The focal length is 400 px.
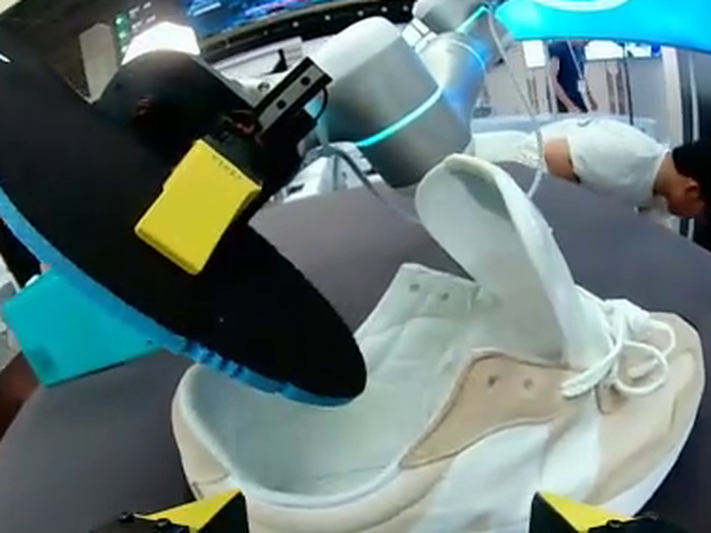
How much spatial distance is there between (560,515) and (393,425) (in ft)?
0.371

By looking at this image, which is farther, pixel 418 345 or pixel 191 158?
pixel 418 345

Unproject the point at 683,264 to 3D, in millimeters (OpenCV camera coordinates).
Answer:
(376, -25, 345)

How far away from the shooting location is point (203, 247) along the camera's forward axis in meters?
0.097

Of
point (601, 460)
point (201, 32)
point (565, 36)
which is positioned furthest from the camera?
point (201, 32)

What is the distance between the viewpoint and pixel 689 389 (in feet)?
0.464

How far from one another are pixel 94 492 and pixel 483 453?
31.2cm

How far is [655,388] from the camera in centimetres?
12.8

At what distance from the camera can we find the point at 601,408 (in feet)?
0.433

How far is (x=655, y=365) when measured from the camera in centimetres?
13.2

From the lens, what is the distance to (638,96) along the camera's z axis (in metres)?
2.520

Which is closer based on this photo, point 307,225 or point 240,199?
point 240,199

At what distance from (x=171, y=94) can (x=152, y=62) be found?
24 mm

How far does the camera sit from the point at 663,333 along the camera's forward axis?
0.452 ft

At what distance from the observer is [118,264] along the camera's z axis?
0.076m

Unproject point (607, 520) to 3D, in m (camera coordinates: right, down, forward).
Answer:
(0.058, 0.056, 0.063)

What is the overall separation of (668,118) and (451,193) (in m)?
1.971
